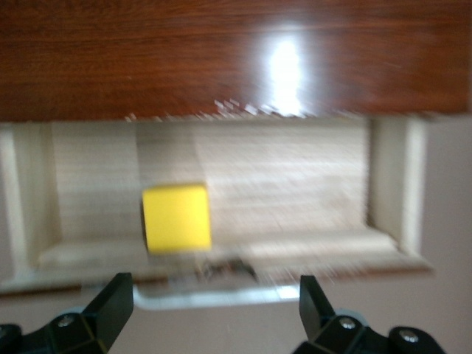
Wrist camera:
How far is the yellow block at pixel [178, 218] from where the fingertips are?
Around 9.3 cm to the yellow block at pixel [178, 218].
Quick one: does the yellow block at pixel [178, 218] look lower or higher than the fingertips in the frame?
In the frame, the yellow block at pixel [178, 218] appears higher than the fingertips.
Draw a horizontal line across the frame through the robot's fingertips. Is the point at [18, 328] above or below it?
In the frame, the point at [18, 328] is below the robot's fingertips.
